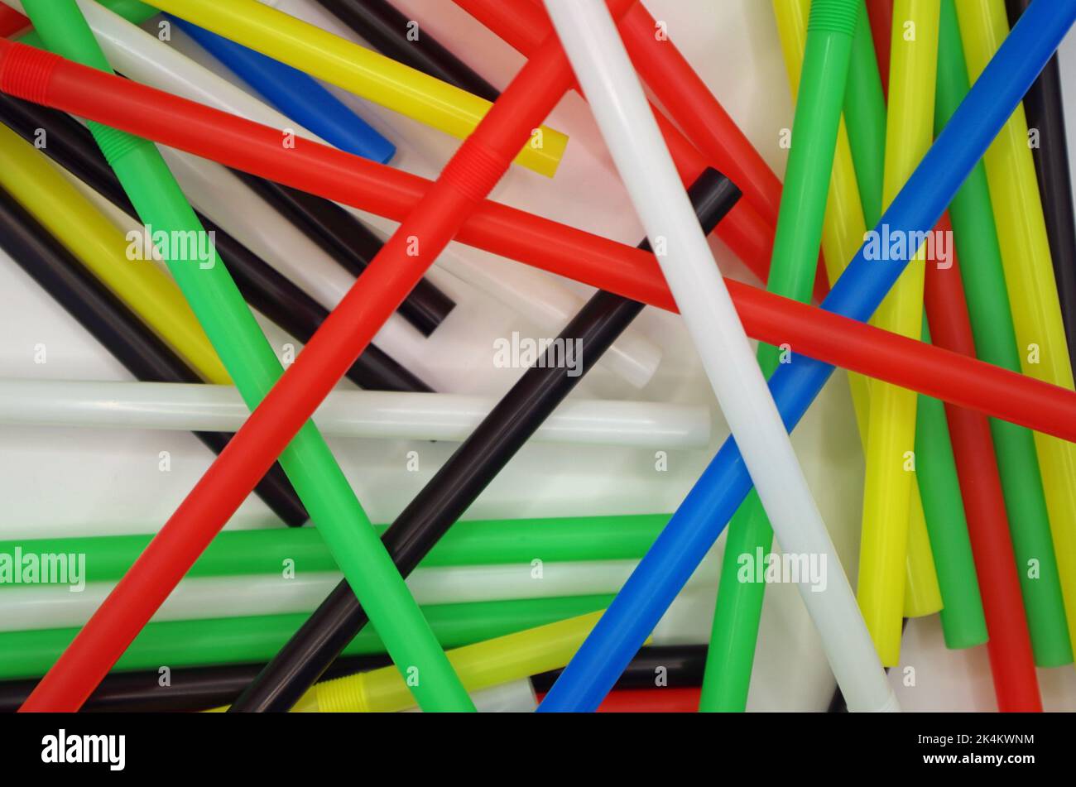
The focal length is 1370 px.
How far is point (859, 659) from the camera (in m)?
0.172
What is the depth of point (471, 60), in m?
0.197
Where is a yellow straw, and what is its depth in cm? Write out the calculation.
Pixel: (465, 665)
Edge pixels: (295, 708), (601, 616)
Size in pixels = sqrt((601 - 295)^2 + (708 - 616)^2) = 320 px
Real size ≈ 4.2 cm
Depth = focal length * real size / size in pixels = 1370 * 4.2 / 320 = 18.0 cm
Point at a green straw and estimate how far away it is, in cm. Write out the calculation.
Pixel: (948, 529)
Edge pixels: (925, 323), (967, 645)
Size in pixels = sqrt((967 - 925)^2 + (645 - 323)^2) = 325 px
Real size ≈ 4.5 cm
Depth = focal length * real size / size in pixels = 1370 * 4.5 / 325 = 19.0 cm
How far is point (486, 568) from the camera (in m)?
0.189
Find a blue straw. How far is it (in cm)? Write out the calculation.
Pixel: (296, 96)
Edge pixels: (167, 14), (391, 158)
Size in pixels = sqrt((391 - 167)^2 + (158 - 14)^2) = 266 px
Real size ≈ 3.7 cm
Depth = focal length * real size / size in pixels = 1370 * 3.7 / 266 = 19.1 cm
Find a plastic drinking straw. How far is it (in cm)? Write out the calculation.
Pixel: (465, 475)
Edge pixels: (258, 707), (727, 183)
Size in pixels = sqrt((727 - 258)^2 + (707 - 183)^2) = 703 px
Real size ≈ 9.3 cm
Depth = focal length * real size / size in pixels = 1370 * 9.3 / 703 = 18.1 cm
